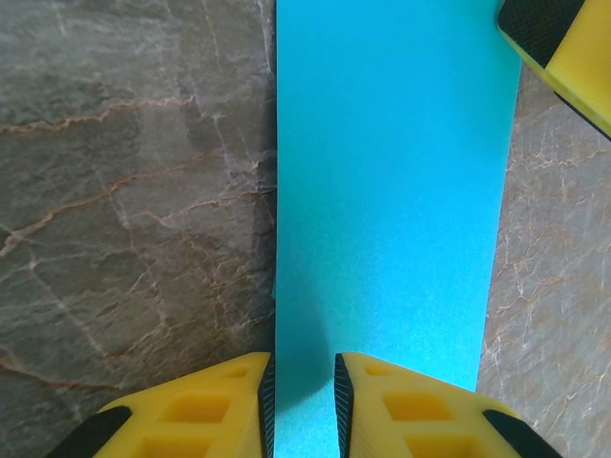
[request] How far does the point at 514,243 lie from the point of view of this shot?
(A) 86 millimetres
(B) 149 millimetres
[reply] (B)
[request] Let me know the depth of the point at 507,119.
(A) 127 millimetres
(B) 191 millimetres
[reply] (A)
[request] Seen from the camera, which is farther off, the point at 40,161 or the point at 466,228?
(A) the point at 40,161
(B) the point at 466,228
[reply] (B)
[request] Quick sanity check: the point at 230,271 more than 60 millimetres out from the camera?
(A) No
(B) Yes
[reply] (B)
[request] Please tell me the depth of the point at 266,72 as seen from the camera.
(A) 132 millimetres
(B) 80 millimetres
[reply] (B)
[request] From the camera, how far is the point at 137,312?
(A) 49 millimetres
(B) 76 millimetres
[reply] (B)
